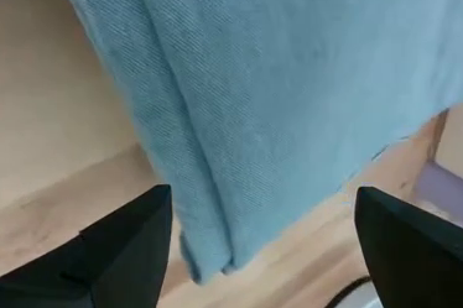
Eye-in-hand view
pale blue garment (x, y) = 323,41
